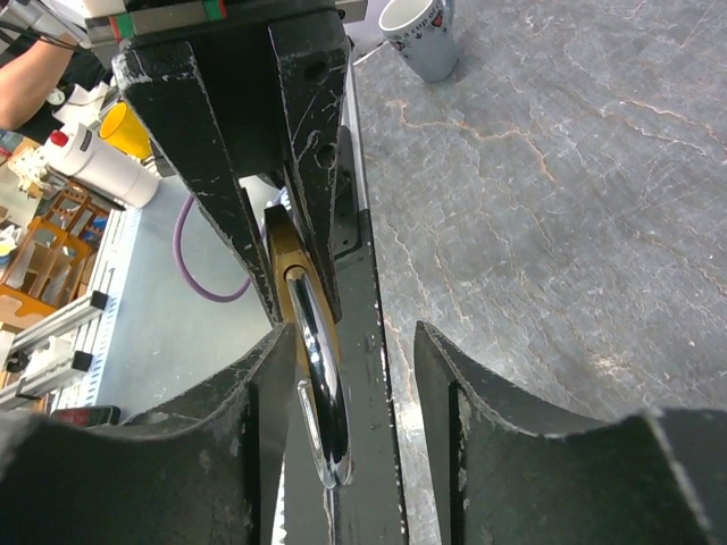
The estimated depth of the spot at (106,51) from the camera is 122 millimetres.
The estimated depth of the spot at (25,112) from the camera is 1074 millimetres.
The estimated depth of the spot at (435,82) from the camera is 532 millimetres.
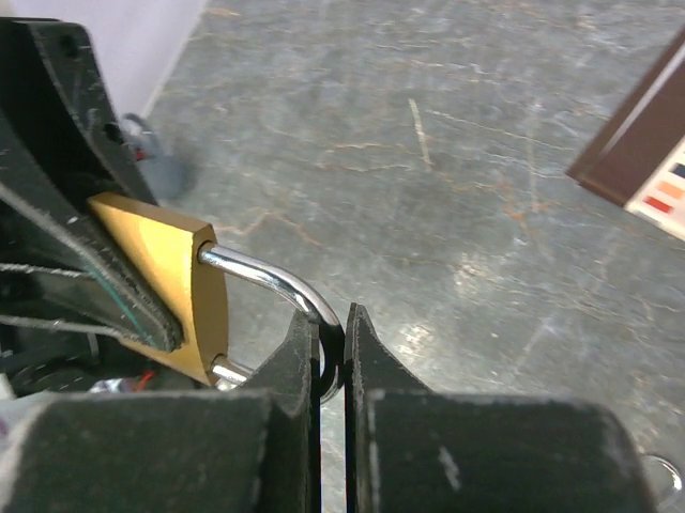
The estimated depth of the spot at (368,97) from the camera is 382 millimetres.
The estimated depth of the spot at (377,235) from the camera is 356 millimetres.
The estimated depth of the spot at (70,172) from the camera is 159 millimetres.
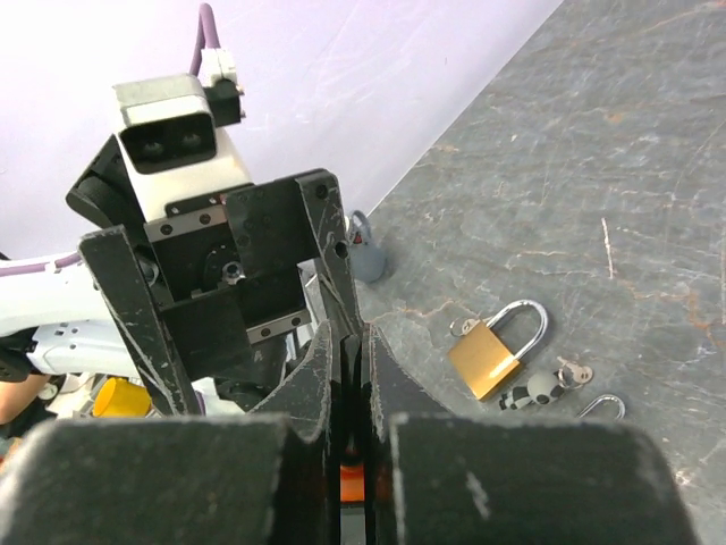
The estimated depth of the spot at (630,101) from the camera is 470 millimetres.
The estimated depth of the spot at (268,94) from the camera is 669 millimetres.
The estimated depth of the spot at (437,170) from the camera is 660 millimetres.
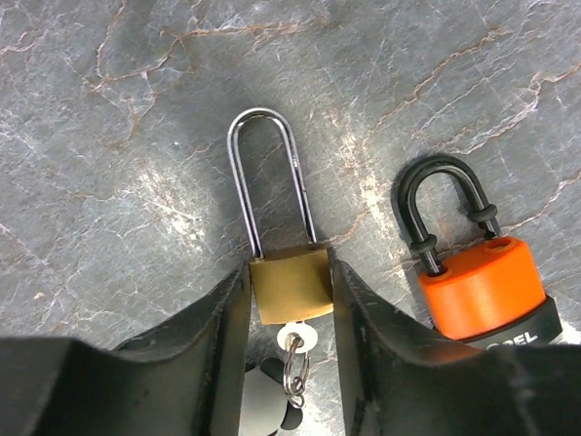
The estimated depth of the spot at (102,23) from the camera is 125 millimetres.
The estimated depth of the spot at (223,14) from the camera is 127 millimetres.
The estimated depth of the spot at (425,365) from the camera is 42 millimetres.
